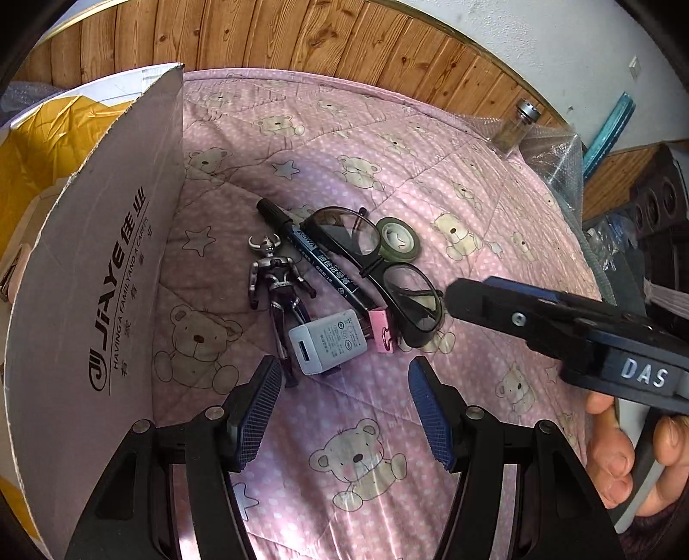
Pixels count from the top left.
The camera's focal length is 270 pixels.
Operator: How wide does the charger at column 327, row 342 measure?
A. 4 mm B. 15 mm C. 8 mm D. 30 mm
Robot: D. 30 mm
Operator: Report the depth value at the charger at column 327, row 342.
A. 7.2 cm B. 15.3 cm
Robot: B. 15.3 cm
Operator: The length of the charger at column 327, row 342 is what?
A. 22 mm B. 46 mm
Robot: B. 46 mm
